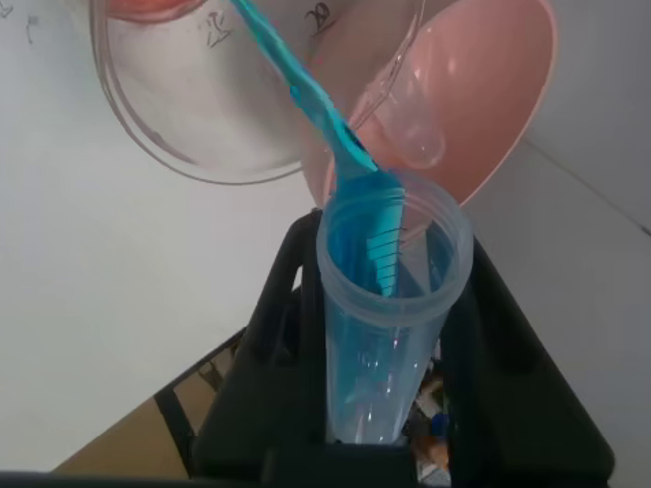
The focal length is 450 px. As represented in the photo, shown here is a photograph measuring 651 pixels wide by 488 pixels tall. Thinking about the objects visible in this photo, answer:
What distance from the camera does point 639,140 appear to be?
0.30 m

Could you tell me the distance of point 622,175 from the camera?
1.101 feet

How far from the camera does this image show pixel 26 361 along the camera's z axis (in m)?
0.27

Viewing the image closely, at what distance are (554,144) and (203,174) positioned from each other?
304 mm

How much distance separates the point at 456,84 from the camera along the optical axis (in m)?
0.27

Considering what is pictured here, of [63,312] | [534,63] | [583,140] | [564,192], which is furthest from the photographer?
[564,192]

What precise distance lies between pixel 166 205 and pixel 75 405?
0.19m

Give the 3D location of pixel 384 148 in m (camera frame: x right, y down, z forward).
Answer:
(0.039, -0.063, 0.293)

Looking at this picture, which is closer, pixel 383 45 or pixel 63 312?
pixel 383 45

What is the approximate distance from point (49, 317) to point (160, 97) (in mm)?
146

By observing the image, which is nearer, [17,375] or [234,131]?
[234,131]

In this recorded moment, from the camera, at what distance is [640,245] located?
1.185 ft

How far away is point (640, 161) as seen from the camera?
311mm

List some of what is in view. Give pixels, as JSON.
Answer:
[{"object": "thin blue stream", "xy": [291, 74]}, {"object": "clear cup", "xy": [203, 129]}, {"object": "clear empty tube", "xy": [409, 120]}]

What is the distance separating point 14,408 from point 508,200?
1.502ft

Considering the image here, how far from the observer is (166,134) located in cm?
21.8

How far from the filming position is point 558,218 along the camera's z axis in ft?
1.39

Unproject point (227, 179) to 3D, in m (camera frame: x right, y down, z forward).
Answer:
(-0.057, -0.037, 0.261)
